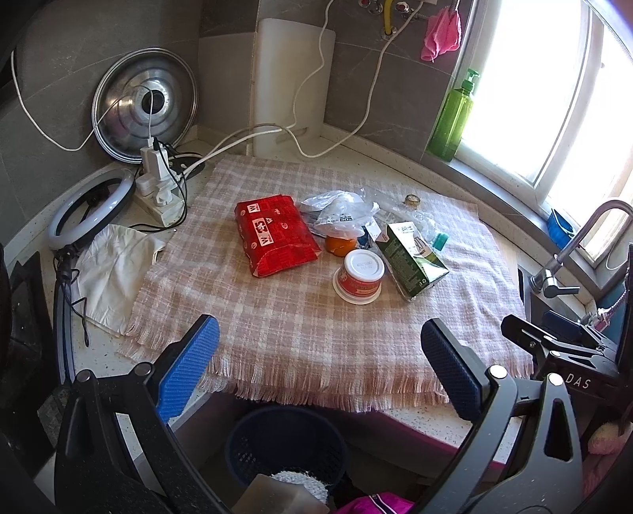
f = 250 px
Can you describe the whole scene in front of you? I'm looking at a kitchen corner counter covered by a pink and white checked cloth with fringed edges, with a red packet, a white-lidded tub, a green carton and some clear plastic on it. A round metal lid, cables and a pale cloth are on the left, and a window, a green pump bottle and a tap are on the right. Two black grippers with blue pads reach in from the bottom, with a dark bin below the counter.
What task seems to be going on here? It looks like I'm about to clear the packaging off the cloth, perhaps into the bin below.
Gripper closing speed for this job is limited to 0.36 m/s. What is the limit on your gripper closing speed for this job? 0.36 m/s
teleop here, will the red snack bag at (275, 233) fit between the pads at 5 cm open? no
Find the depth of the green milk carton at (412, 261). roughly 31.4 cm
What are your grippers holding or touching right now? Both of my grippers look open and empty.
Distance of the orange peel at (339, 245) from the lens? roughly 35.5 cm
